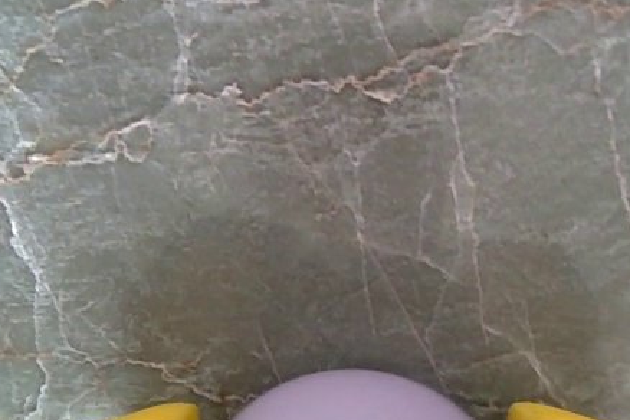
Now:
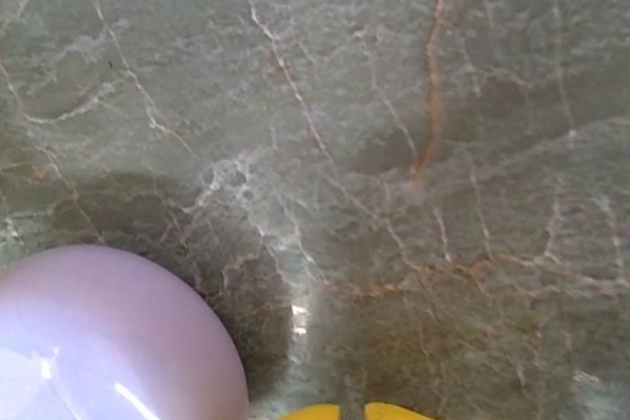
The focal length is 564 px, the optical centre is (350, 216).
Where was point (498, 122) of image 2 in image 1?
out of view
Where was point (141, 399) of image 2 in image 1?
out of view
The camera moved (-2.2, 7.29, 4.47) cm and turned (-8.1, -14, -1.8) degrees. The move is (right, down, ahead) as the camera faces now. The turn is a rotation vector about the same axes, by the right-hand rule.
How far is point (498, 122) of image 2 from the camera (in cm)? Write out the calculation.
Match in image 1: out of view, so can't triangulate
Depth by eye ≈ 7.3 cm
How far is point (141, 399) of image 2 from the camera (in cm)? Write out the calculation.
Match in image 1: out of view, so can't triangulate
Depth by eye ≈ 8.1 cm
